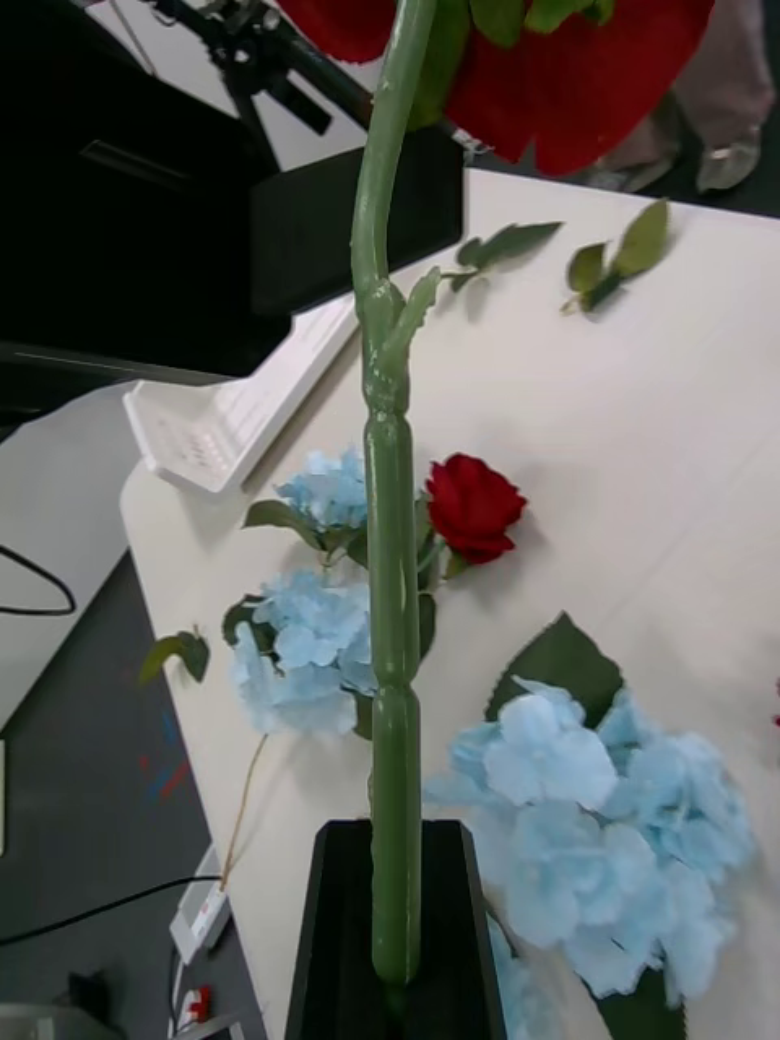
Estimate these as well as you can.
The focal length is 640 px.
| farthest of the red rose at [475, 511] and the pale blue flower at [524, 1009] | the red rose |
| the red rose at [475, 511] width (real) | 2.9 inches |
